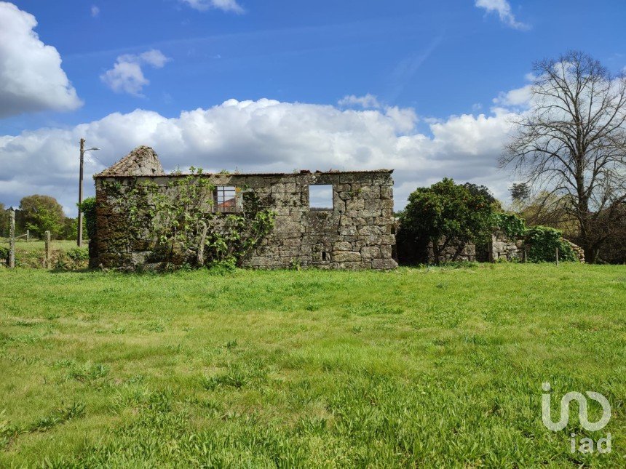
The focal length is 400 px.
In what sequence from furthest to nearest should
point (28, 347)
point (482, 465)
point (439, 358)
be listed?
point (28, 347) > point (439, 358) > point (482, 465)

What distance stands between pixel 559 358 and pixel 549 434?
193 cm

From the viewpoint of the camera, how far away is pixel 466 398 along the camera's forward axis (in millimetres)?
3496

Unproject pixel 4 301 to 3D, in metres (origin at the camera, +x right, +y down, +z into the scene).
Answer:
(-7.35, 1.59, 9.40)

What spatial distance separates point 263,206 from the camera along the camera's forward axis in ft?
51.6

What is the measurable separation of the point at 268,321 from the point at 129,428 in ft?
13.7

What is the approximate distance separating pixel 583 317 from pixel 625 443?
14.6 feet

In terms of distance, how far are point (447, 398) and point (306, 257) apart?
12278mm

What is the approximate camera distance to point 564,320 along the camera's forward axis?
646 cm

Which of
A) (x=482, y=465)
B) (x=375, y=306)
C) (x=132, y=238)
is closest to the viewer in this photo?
(x=482, y=465)

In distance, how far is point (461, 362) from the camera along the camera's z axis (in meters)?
4.51

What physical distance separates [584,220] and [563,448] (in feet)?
86.3

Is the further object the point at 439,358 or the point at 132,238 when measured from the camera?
the point at 132,238

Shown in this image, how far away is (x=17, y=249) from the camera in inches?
911

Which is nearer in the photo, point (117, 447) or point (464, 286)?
point (117, 447)

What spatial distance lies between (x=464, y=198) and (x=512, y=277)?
6.46 metres

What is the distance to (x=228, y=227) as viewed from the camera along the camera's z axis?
15.7 m

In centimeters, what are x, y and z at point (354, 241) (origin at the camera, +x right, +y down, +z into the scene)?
(166, 26, 1566)

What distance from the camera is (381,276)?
1314cm

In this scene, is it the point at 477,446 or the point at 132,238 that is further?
the point at 132,238

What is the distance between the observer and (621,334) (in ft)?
17.9

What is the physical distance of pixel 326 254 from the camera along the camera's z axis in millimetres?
15656

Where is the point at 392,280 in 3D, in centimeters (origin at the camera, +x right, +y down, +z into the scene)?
(243, 140, 1205)
